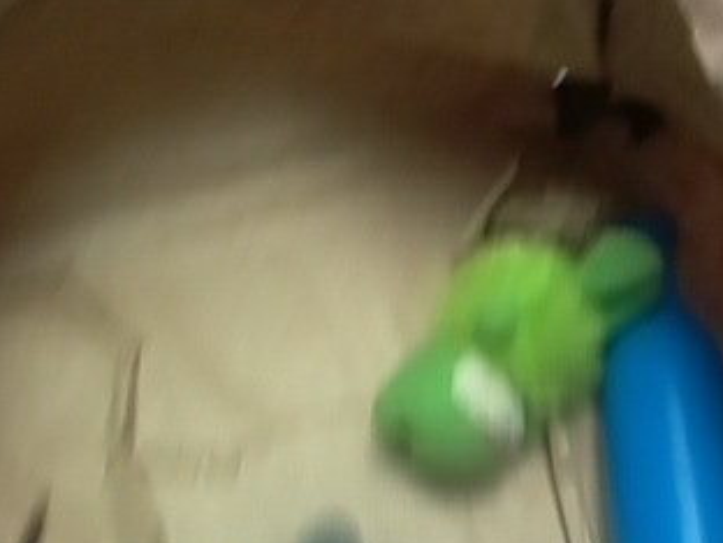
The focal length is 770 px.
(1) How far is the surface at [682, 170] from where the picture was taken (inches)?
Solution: 8.3 in
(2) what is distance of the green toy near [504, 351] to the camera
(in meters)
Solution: 0.184 m
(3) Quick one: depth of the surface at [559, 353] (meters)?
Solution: 0.186 m
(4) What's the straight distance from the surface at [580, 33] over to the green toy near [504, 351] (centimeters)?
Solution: 7.6 cm
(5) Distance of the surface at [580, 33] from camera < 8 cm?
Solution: Nope
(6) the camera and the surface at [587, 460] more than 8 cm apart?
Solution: Yep
